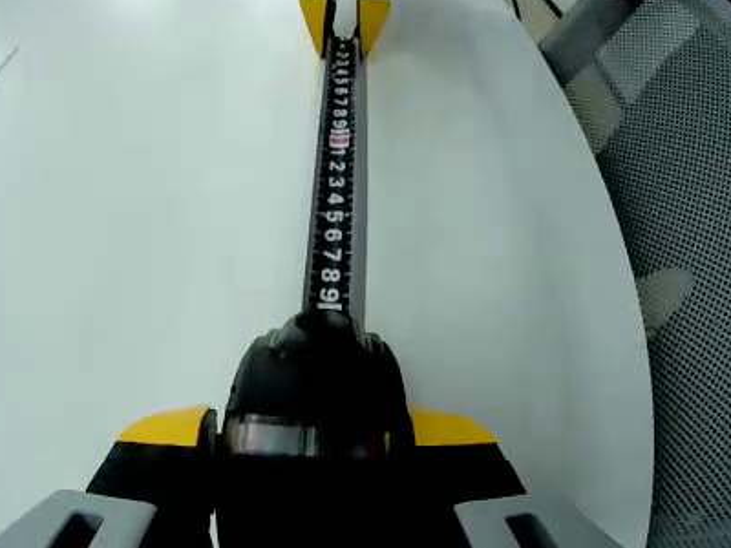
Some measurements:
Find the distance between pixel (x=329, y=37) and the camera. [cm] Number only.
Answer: 24.3
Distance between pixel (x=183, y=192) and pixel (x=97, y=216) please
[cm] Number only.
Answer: 5.7
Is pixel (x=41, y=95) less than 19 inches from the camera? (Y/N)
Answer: Y
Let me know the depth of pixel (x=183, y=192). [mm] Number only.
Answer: 199
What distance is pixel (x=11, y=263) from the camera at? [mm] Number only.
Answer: 165
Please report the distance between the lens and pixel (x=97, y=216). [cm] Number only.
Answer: 18.7
